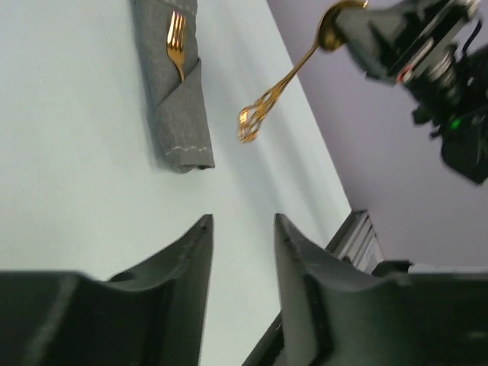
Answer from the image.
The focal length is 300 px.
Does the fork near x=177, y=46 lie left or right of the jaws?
left
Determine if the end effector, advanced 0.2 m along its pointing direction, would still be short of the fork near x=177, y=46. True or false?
true
